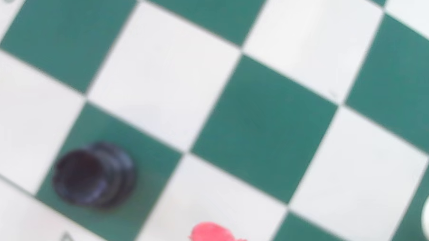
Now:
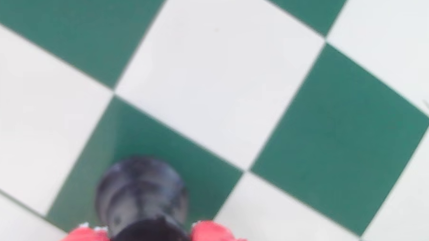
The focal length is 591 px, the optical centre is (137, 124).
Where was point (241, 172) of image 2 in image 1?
[182, 154]
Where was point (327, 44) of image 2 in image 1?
[242, 54]
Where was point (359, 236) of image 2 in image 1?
[286, 205]
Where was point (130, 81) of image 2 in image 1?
[100, 90]
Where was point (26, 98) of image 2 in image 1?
[24, 106]
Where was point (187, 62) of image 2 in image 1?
[138, 74]
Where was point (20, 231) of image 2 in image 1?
[16, 209]
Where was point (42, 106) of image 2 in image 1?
[35, 111]
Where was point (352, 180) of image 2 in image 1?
[275, 158]
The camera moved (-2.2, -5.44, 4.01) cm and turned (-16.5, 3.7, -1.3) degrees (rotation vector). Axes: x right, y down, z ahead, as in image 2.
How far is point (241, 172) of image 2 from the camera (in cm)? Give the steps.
Match in image 1: (182, 154)
Lens distortion: small
Corrected for the turn = (182, 154) rotated by (16.5, -3.7, 1.3) degrees = (145, -18)
Parallax in y = -18 - 172 = -190 px
Pixels from centre = -18 - 124 = -142 px
Depth = (focal length · move down - pixels from centre · move ahead) / parallax = (591 · (-5.44) - (-142) · 4.01) / (-190) = (-3215.04 - (-569.42)) / (-190) = -2645.62 / (-190) = 13.9 cm
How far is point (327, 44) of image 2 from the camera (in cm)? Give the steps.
Match in image 1: (242, 54)
Lens distortion: too large to triangulate
Depth by eye ≈ 13.2 cm
